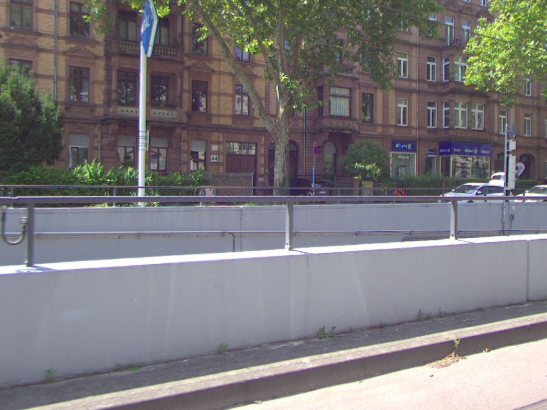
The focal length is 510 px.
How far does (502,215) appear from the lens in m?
17.4

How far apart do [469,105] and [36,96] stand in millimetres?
35014

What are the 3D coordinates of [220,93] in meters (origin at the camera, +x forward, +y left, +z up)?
(33.42, 3.46, 7.04)

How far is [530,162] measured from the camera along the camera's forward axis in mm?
49095

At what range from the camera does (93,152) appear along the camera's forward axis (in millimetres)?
30079

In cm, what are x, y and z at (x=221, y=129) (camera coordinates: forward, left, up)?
(3359, 335, 475)

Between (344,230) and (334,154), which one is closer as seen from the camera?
(344,230)

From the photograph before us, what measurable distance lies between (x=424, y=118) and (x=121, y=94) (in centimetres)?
2413

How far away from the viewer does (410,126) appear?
1632 inches

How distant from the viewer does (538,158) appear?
4907cm

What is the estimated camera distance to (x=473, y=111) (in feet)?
141

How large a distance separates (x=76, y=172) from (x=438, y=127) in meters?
29.8

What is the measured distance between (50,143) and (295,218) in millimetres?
15561

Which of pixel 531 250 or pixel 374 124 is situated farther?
pixel 374 124

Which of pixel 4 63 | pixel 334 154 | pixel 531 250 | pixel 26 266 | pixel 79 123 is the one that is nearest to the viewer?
pixel 531 250

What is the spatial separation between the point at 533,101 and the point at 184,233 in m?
46.9

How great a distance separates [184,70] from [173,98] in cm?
221

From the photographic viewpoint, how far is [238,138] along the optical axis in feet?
113

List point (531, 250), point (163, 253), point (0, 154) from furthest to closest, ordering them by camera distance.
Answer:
point (0, 154)
point (163, 253)
point (531, 250)

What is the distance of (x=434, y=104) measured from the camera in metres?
42.4

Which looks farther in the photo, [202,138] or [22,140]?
[202,138]

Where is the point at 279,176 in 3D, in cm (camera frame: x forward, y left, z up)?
(2221, -29, 120)

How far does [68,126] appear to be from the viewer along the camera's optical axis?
2933cm
